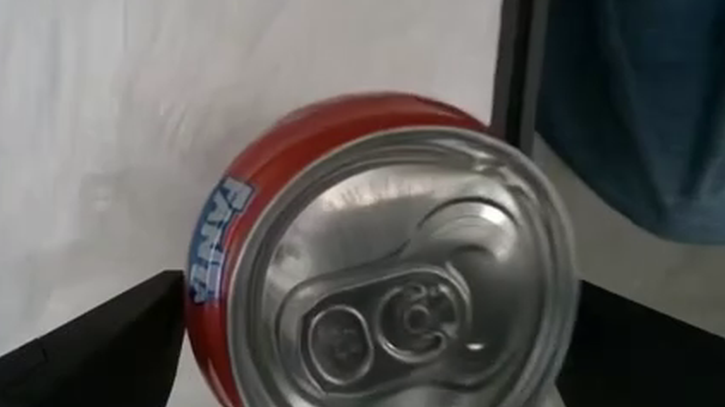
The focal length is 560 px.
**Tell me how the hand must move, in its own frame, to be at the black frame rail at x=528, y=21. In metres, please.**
right 0.073 metres, up 0.046 metres and forward 0.121 metres

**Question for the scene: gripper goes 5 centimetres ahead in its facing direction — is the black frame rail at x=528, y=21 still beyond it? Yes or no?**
yes

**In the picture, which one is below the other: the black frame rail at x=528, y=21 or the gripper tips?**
the gripper tips

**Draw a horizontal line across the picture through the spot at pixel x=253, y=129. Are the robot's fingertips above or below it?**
below

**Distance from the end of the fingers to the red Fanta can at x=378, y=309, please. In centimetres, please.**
2.7 centimetres

